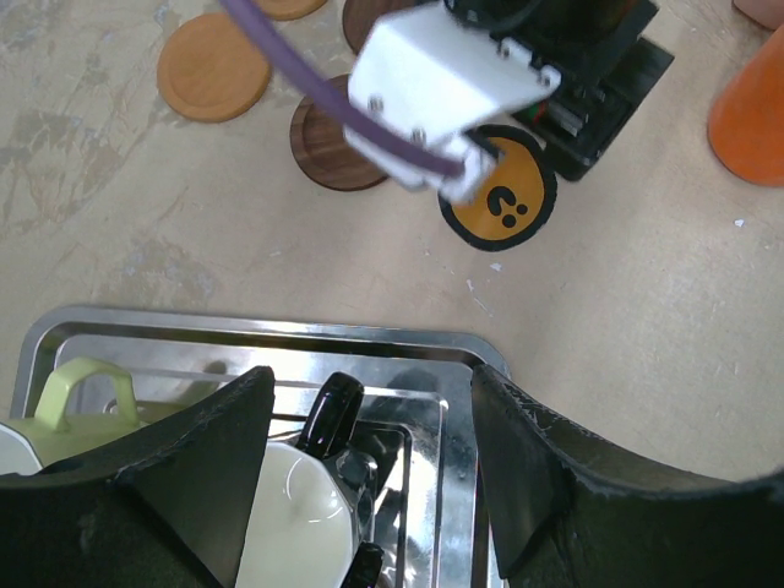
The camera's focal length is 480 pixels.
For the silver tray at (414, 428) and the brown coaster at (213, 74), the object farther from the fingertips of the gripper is the brown coaster.
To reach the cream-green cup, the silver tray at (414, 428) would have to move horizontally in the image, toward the left.
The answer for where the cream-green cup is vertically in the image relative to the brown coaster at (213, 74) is down.
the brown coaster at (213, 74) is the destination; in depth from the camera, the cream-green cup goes farther
